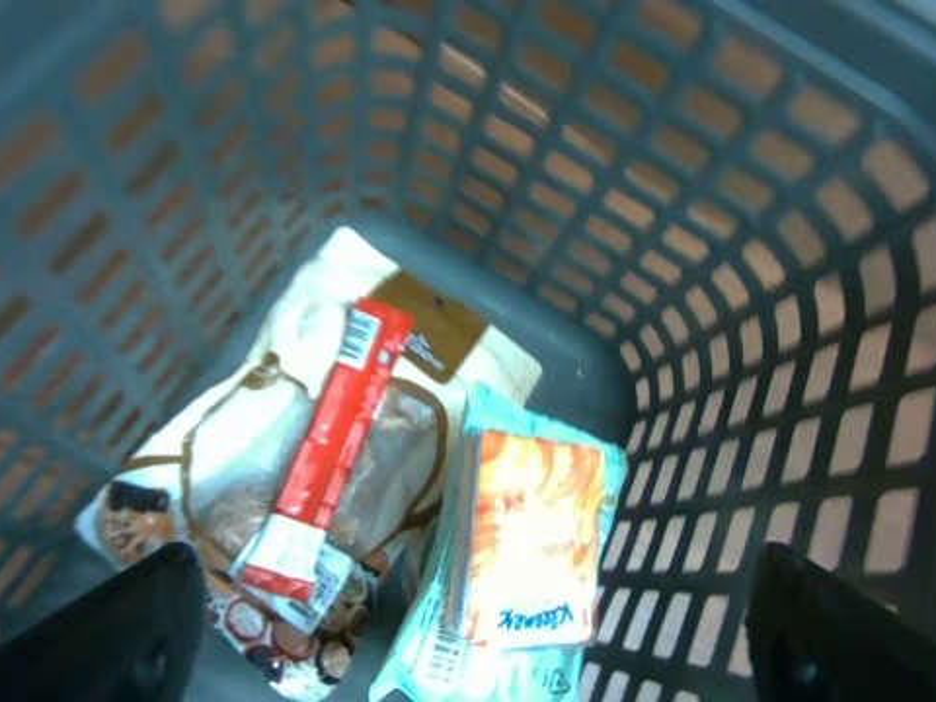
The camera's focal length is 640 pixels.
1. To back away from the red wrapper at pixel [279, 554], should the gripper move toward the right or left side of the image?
right
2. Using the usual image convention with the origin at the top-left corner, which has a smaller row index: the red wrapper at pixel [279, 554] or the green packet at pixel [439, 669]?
the red wrapper
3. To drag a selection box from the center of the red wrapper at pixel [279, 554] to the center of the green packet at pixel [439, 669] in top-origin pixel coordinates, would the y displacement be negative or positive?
positive
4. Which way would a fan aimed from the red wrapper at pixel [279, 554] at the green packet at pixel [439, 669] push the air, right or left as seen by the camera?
right
